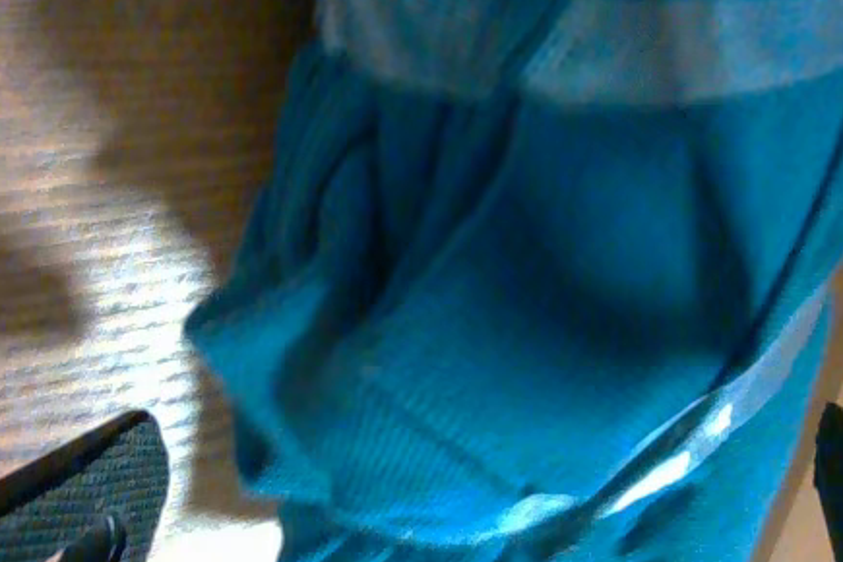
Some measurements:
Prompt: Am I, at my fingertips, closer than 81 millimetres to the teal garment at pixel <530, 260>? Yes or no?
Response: Yes

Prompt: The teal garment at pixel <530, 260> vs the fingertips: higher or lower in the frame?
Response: Higher

